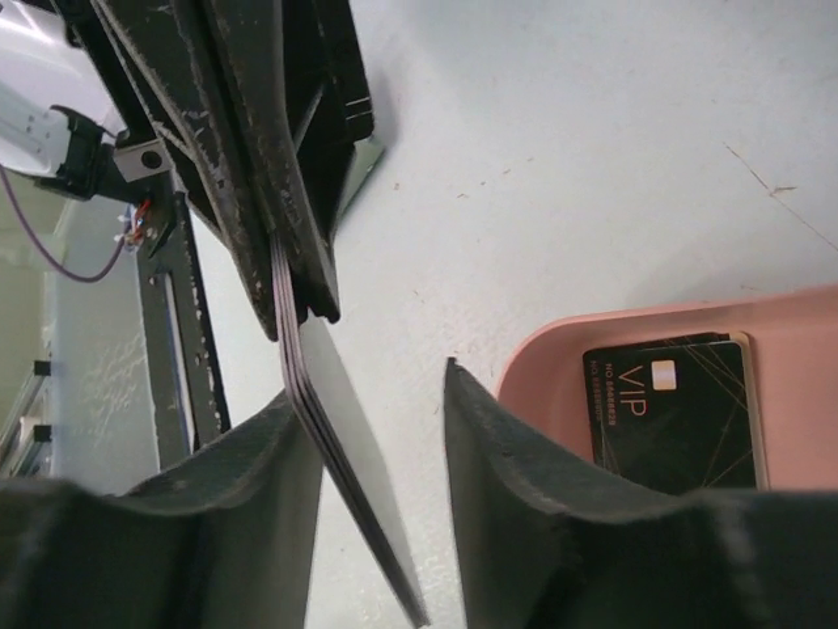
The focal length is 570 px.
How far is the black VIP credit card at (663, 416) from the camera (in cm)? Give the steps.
Actual size ≈ 5.8 cm
Endpoints: (591, 424), (748, 408)
Size in the image = √((748 - 591)² + (424 - 408)²) = 158 px
Distance = focal length · actual size / size in the image = 570 · 5.8 / 158 = 20.9 cm
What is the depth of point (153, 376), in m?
0.602
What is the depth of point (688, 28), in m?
0.237
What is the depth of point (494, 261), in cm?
29.4
